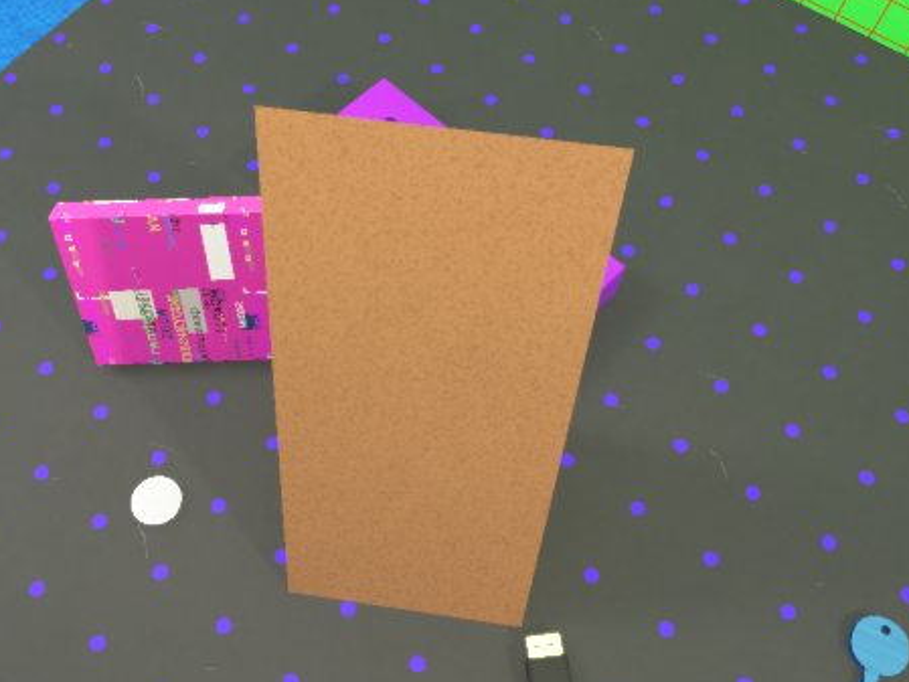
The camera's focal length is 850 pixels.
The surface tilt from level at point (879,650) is 0 degrees.
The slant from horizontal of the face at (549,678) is 0 degrees.
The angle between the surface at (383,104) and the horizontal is 0 degrees.
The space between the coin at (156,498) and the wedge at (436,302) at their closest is 57 millimetres.
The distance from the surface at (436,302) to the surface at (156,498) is 193 millimetres.
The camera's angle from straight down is 27 degrees.
